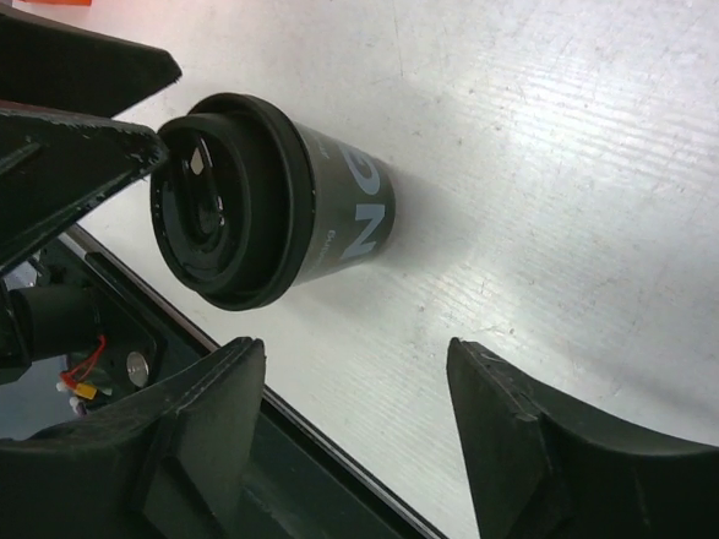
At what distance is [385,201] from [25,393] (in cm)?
53.6

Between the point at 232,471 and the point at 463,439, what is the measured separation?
0.06m

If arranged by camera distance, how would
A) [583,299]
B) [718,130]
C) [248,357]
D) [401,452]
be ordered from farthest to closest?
[401,452] > [583,299] > [718,130] > [248,357]

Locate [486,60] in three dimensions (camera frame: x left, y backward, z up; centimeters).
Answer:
(-6.2, -23.1, 10.1)

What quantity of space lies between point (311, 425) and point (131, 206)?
236 mm

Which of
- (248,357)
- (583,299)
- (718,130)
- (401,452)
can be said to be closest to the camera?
(248,357)

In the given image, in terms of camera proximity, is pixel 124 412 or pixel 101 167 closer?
pixel 124 412

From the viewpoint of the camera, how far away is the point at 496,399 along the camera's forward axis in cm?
10.0

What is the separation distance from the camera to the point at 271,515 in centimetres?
33.9

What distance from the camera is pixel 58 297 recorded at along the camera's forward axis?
399mm

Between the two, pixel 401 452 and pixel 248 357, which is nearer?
pixel 248 357

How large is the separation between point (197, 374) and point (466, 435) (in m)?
0.07

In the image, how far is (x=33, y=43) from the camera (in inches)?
7.79

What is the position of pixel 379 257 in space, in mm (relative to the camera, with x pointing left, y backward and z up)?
(-11, -273, 7)

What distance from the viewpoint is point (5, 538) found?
48 mm

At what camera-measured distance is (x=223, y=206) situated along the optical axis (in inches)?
6.85

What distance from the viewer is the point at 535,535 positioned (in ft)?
0.26

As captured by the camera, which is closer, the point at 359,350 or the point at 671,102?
the point at 671,102

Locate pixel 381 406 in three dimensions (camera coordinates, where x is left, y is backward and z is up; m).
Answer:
(-0.013, -0.282, -0.079)

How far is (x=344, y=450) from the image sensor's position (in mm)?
300

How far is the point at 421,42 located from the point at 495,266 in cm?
12.2

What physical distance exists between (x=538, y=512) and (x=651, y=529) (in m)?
0.03

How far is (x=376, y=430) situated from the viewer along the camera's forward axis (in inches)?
11.21
